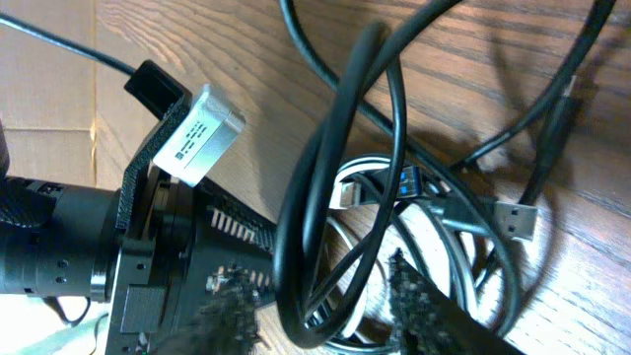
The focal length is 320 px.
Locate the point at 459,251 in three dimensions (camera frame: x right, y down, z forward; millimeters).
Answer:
(65, 33, 140)

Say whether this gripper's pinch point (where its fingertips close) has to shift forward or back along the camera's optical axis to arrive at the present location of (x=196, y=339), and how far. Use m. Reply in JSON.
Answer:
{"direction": "back", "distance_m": 0.033}

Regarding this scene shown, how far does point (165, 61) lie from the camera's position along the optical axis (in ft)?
1.314

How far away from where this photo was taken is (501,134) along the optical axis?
0.129 meters

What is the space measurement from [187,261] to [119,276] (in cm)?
2.8

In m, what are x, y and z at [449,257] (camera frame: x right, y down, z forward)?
(0.062, 0.037, 0.144)

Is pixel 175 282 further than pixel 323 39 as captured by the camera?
No

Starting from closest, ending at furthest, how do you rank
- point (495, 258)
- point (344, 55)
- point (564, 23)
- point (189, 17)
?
point (564, 23)
point (495, 258)
point (344, 55)
point (189, 17)

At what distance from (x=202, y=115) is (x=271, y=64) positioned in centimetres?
11.9

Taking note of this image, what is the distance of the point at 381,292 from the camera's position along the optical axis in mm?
182

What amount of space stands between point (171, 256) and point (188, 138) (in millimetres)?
57

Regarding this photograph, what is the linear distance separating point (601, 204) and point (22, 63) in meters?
0.910

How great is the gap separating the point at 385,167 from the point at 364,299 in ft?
0.264

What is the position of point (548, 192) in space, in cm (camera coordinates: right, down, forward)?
(8.9, 0.6, 12.0)

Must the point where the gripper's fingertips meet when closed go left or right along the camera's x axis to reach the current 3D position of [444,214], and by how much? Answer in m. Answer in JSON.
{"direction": "right", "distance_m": 0.057}

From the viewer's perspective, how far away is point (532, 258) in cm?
12.5

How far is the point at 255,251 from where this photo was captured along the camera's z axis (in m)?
0.178

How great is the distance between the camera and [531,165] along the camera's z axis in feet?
0.403

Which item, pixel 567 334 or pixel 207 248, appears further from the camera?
pixel 207 248

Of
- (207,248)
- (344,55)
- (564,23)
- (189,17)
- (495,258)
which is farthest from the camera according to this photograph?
(189,17)

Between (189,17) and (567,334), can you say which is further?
(189,17)

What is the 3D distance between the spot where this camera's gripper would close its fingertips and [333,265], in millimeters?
115

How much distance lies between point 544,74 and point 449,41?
4.2cm

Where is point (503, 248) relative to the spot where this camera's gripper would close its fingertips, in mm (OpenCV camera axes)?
(74, -7, 29)

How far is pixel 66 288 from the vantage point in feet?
0.483

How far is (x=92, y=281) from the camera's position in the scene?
0.488 ft

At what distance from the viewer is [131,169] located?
5.61 inches
